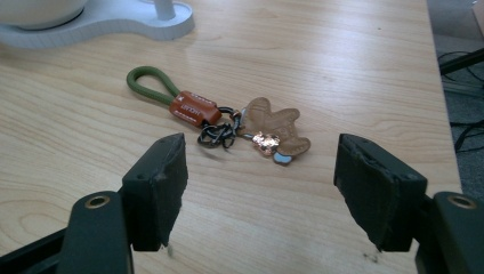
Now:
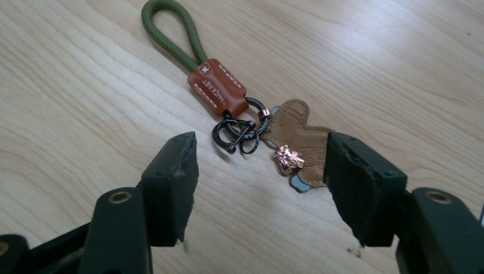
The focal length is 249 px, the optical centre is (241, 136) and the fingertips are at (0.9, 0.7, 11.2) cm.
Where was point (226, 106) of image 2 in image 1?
[203, 117]
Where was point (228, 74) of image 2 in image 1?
[200, 98]
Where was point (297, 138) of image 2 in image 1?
[267, 124]
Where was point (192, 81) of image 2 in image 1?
[173, 110]
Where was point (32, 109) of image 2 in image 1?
[49, 164]
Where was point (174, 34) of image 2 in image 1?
[153, 87]
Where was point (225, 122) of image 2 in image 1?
[205, 130]
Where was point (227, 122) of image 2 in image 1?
[207, 129]
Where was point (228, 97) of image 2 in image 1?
[203, 111]
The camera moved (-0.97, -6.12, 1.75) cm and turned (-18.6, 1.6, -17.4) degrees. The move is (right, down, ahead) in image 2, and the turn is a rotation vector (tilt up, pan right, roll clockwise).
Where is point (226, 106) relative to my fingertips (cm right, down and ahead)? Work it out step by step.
Match in image 1: (203, 117)
Lens distortion: small
Corrected for the turn = (203, 117) rotated by (18.6, -1.6, 17.4) degrees = (213, 18)
Parallax in y = 18 - 106 = -88 px
Pixels from centre = 18 - 136 = -118 px
Depth = (focal length * move down - pixels from centre * move ahead) / parallax = (249 * (-6.12) - (-118) * 1.75) / (-88) = (-1523.88 - (-206.5)) / (-88) = -1317.38 / (-88) = 15.0 cm
Right of the camera = (x - centre x) * depth / focal length = (226 - 241) * 15.0 / 249 = -0.9 cm
Down from the camera = (y - centre y) * depth / focal length = (106 - 136) * 15.0 / 249 = -1.8 cm
Offset = (right, down, depth) - fingertips = (-0.9, -1.8, 15.0) - (0.9, 0.7, 11.2) = (-1.8, -2.5, 3.8) cm
Would closing now pinch that exact spot? no
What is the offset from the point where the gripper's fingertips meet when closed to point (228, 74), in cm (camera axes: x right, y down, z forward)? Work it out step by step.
Match in image 1: (200, 98)
Lens distortion: small
Corrected for the turn = (200, 98) rotated by (18.6, -1.6, 17.4) degrees = (216, -5)
Parallax in y = -5 - 74 = -79 px
Pixels from centre = -5 - 136 = -141 px
Depth = (focal length * move down - pixels from centre * move ahead) / parallax = (249 * (-6.12) - (-141) * 1.75) / (-79) = (-1523.88 - (-246.75)) / (-79) = -1277.13 / (-79) = 16.2 cm
Right of the camera = (x - centre x) * depth / focal length = (228 - 241) * 16.2 / 249 = -0.8 cm
Down from the camera = (y - centre y) * depth / focal length = (74 - 136) * 16.2 / 249 = -4.0 cm
Offset = (right, down, depth) - fingertips = (-0.8, -4.0, 16.2) - (0.9, 0.7, 11.2) = (-1.7, -4.7, 5.0) cm
Would closing now pinch that exact spot? no
